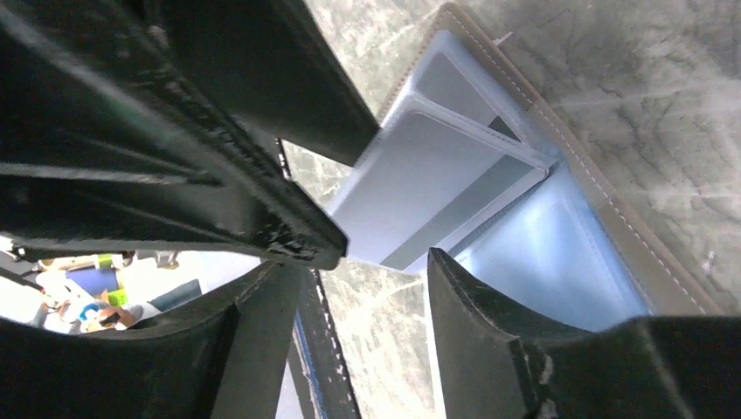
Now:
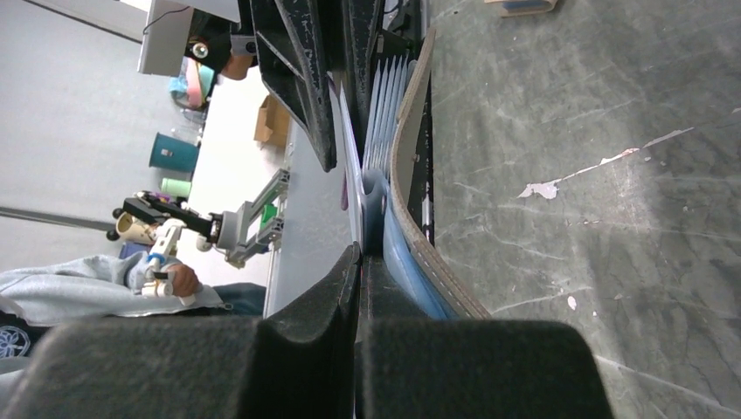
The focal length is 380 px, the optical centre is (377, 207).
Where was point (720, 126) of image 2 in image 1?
[540, 23]
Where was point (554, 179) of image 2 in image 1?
hidden
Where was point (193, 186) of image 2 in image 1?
hidden
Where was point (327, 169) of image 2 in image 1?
moved
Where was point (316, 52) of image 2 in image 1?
moved
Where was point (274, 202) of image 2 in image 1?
hidden
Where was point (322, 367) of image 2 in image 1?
on the gripper
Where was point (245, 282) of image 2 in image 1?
[186, 282]
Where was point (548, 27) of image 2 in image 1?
out of view
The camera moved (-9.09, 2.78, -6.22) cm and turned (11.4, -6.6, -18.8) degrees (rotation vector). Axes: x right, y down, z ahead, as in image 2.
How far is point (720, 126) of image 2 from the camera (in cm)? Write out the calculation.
Match in image 1: (540, 23)
Lens distortion: small
Corrected for the turn = (540, 23) rotated by (-11.4, 6.6, 18.8) degrees = (622, 167)
Parallax in x = 622 - 720 = -98 px
Pixels from centre = 622 - 377 = 245 px
Depth = (focal length * move right - pixels from centre * move ahead) / parallax = (380 * (-9.09) - 245 * (-6.22)) / (-98) = (-3454.2 - (-1523.9)) / (-98) = -1930.3 / (-98) = 19.7 cm
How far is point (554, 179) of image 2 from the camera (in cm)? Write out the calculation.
Match in image 1: hidden, so can't triangulate
Estimated depth ~ 27.0 cm
